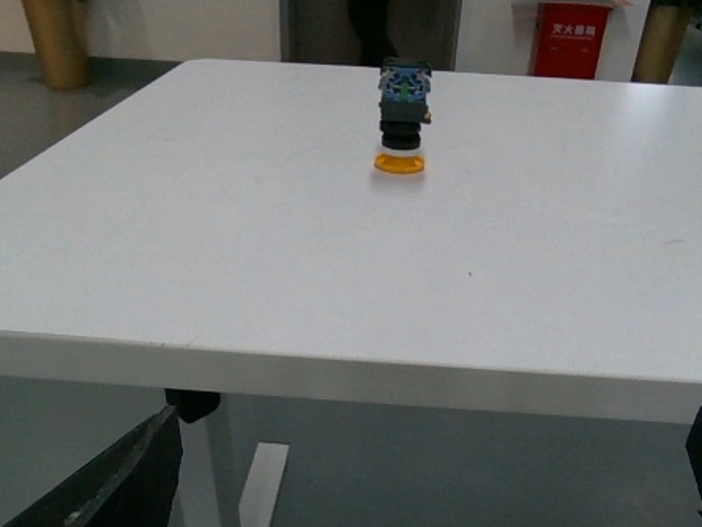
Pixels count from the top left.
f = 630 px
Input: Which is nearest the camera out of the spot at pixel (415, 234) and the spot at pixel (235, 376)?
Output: spot at pixel (235, 376)
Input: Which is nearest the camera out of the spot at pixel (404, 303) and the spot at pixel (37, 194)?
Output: spot at pixel (404, 303)
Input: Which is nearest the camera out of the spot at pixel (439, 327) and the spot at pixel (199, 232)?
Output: spot at pixel (439, 327)
